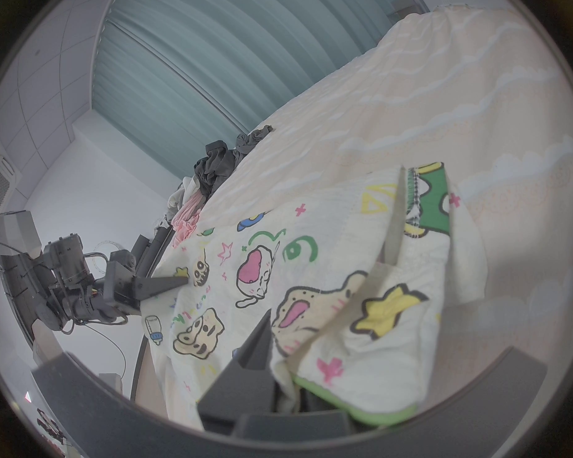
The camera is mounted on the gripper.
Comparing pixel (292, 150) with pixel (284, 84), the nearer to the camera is pixel (292, 150).
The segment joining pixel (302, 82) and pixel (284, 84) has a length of 0.147 metres.
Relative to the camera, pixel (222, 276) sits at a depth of 0.143 metres.
